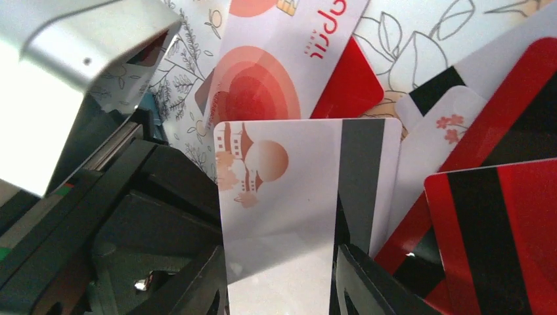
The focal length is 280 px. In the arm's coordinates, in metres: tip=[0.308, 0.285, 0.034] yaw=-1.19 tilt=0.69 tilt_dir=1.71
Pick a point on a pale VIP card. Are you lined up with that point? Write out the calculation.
Pale VIP card: pixel (296, 165)
Where the gripper would land if lowered straight down: (285, 260)
Offset right in the picture ~ 0.004 m
Offset up in the picture ~ 0.034 m
Picture right, in the arm's axes = (cos(yaw), sin(yaw)) = (cos(-1.19), sin(-1.19)) = (0.372, -0.928)
Picture up, in the arm's axes = (-sin(yaw), cos(yaw)) = (0.928, 0.372)
Move = offset right * picture right + offset up * picture up = 0.004 * (0.372, -0.928) + 0.034 * (0.928, 0.372) = (0.033, 0.009) m
Goal = tip + move = (0.308, 0.285) + (0.033, 0.009) = (0.341, 0.294) m
Distance to move = sqrt(0.033**2 + 0.009**2) = 0.034 m
Lined up (within 0.02 m)? 0.034 >= 0.02, so no
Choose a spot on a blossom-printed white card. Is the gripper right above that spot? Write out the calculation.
Blossom-printed white card: pixel (428, 144)
Where the gripper would land if lowered straight down: (285, 260)
Offset right in the picture ~ 0.033 m
Offset up in the picture ~ 0.040 m
Picture right, in the arm's axes = (cos(yaw), sin(yaw)) = (cos(-1.19), sin(-1.19)) = (0.372, -0.928)
Picture up, in the arm's axes = (-sin(yaw), cos(yaw)) = (0.928, 0.372)
Move = offset right * picture right + offset up * picture up = 0.033 * (0.372, -0.928) + 0.040 * (0.928, 0.372) = (0.049, -0.016) m
Goal = tip + move = (0.308, 0.285) + (0.049, -0.016) = (0.357, 0.269) m
Distance to move = sqrt(0.049**2 + (-0.016)**2) = 0.052 m
Lined up (within 0.02 m)? 0.052 >= 0.02, so no
